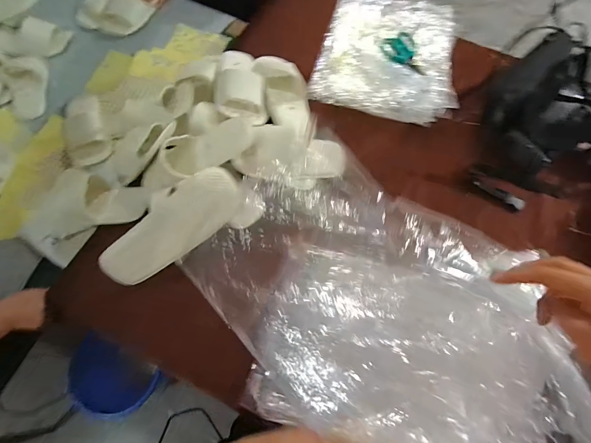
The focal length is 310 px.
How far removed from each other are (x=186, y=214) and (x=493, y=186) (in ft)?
2.010

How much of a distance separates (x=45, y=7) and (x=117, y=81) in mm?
278

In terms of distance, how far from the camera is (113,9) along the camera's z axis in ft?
3.164

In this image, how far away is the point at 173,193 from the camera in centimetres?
55.7

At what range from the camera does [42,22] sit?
0.884 metres

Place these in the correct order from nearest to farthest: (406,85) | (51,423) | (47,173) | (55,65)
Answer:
(406,85), (47,173), (55,65), (51,423)

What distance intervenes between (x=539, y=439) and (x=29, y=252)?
3.313 feet

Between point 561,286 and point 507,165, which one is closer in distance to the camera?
point 561,286

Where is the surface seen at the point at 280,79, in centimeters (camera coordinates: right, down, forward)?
(-3.4, -32.1, 70.7)

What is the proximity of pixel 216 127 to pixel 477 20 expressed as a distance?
6.902 ft

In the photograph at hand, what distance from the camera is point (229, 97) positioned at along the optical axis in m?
0.659

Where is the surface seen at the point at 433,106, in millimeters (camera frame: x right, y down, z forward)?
(304, -255, 692)

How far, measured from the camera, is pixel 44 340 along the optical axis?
0.873 metres

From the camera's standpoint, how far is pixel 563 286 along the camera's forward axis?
267mm

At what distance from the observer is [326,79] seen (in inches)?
28.28

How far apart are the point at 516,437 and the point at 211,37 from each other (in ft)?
3.756

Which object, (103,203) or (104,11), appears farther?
(104,11)

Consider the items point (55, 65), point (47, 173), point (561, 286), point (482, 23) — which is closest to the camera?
point (561, 286)

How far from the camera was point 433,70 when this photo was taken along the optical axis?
75.9 centimetres

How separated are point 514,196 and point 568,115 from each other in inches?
9.26

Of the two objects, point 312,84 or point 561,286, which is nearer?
point 561,286

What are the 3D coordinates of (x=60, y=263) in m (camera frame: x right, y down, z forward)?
(-0.517, 0.092, 0.690)

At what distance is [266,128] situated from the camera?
23.56 inches
